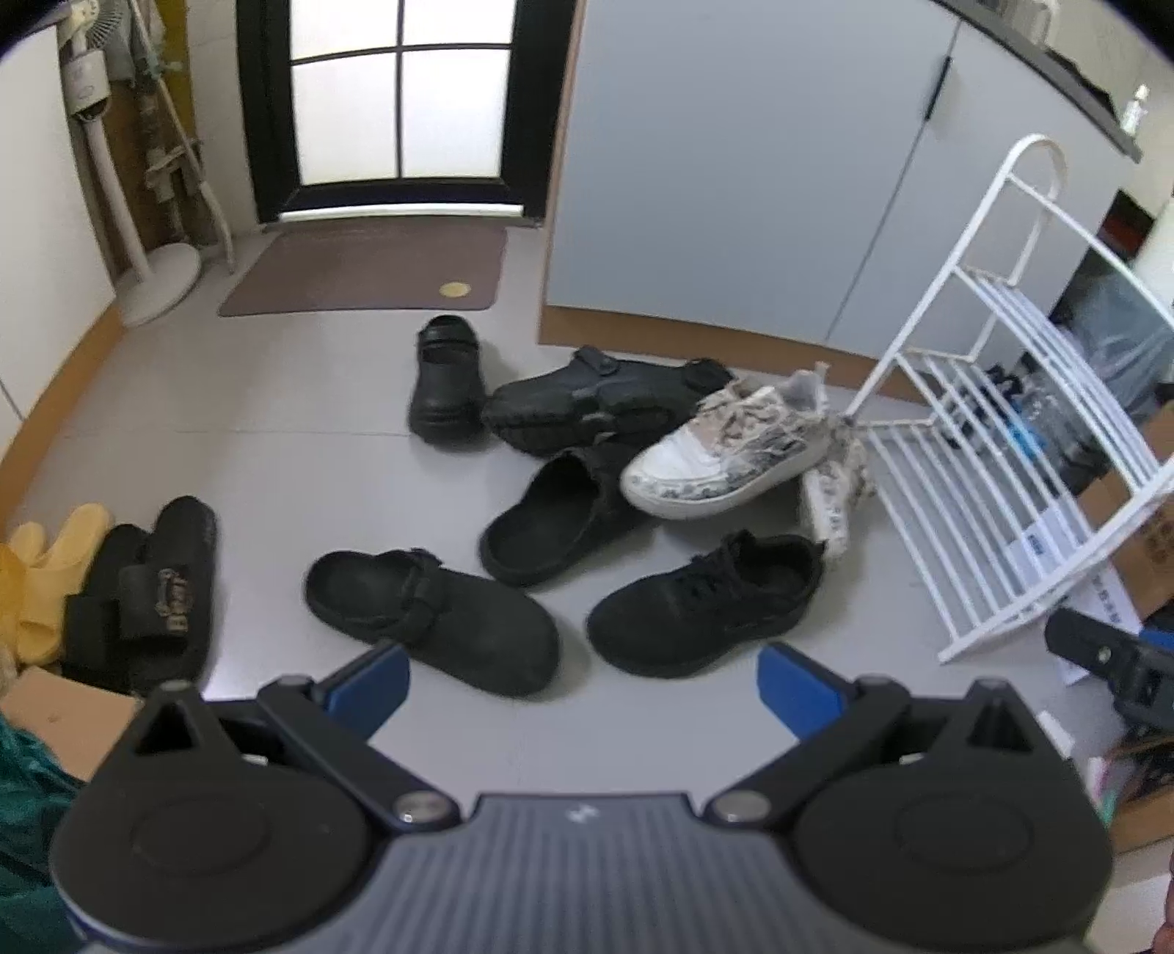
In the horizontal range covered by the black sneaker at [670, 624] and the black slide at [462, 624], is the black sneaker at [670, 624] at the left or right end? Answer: right
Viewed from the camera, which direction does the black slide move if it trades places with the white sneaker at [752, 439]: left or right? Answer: right
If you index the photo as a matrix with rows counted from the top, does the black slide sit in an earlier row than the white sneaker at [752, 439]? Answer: no
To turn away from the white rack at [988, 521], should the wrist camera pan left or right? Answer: left
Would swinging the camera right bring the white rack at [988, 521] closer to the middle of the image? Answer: yes
